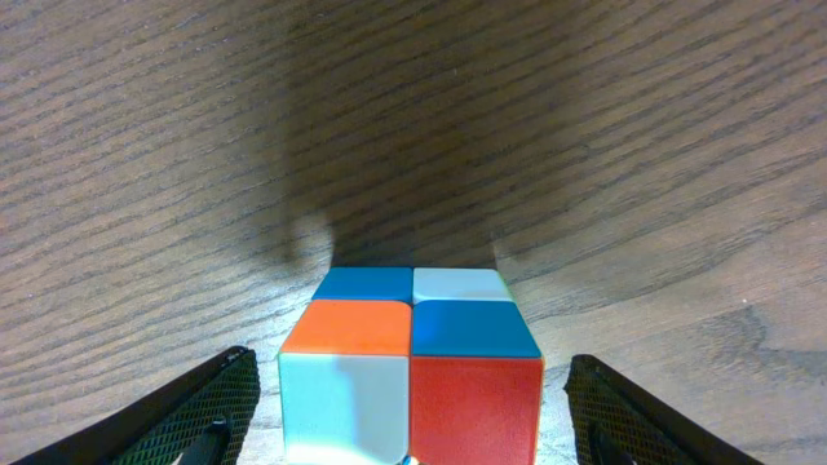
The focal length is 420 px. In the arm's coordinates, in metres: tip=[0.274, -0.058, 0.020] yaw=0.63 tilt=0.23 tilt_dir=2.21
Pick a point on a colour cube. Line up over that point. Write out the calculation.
Colour cube: at (411, 381)
Going straight down, the gripper lands at: (408, 384)
Error right in the image ≈ 0.001 m
Error up in the image ≈ 0.012 m
Image right, in the arm's axes = (cos(yaw), sin(yaw)) = (cos(0.63), sin(0.63)) = (0.808, 0.589)
Image up, in the arm's axes = (-sin(yaw), cos(yaw)) = (-0.589, 0.808)
Move = error right × image right + error up × image up = 0.001 × (0.808, 0.589) + 0.012 × (-0.589, 0.808) = (-0.006, 0.010) m
Goal = tip + move = (0.274, -0.058) + (-0.006, 0.010) = (0.268, -0.048) m
Distance to move = √((-0.006)² + 0.010²) = 0.012 m
Lined up before moving (within 0.02 m)? 0.012 < 0.02, so yes
